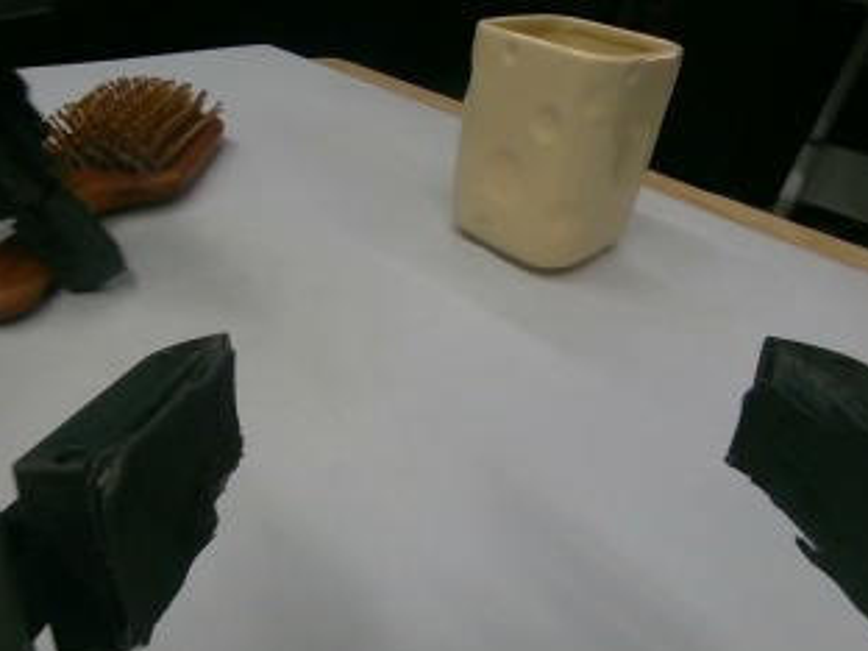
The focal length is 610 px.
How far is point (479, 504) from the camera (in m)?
0.197
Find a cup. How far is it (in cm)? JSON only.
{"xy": [574, 76], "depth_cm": 26.0}
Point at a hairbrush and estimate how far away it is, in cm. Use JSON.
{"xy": [134, 134], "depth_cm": 33.0}
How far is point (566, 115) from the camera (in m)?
0.269
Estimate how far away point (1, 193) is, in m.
0.230
